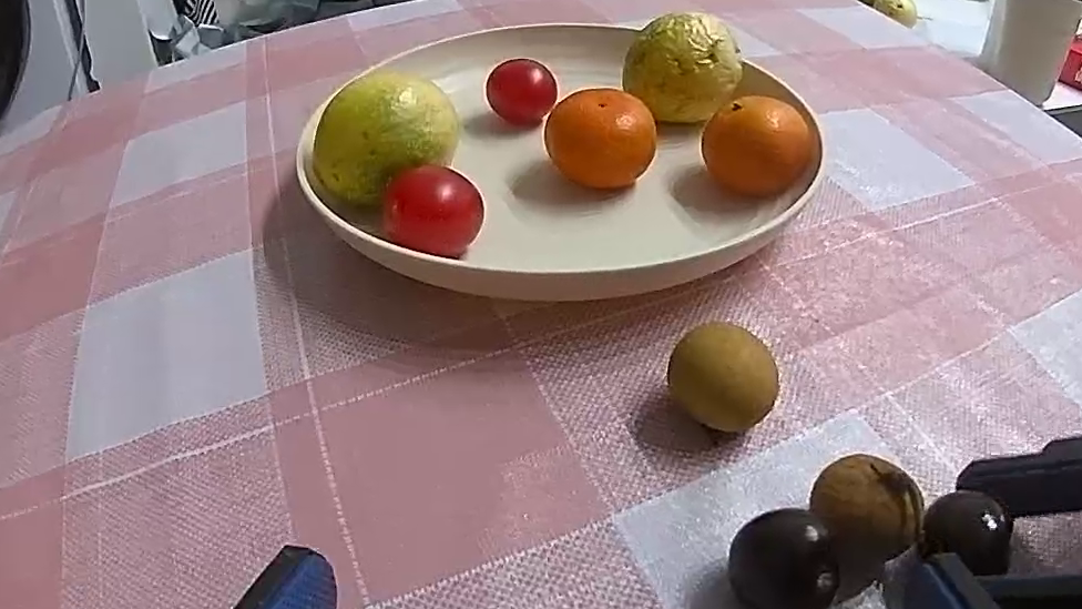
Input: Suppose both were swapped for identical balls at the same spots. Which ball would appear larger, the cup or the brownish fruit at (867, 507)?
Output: the brownish fruit
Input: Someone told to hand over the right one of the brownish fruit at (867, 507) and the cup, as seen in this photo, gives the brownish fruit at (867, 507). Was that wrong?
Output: yes
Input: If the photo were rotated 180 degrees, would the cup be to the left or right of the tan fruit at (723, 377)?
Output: left
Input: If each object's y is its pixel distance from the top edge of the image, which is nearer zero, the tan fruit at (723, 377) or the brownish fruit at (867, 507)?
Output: the tan fruit
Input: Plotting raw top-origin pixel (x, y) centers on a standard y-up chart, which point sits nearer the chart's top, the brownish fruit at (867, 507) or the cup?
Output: the brownish fruit
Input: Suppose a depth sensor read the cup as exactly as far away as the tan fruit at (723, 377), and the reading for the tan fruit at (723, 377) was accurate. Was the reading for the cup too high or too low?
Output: too low
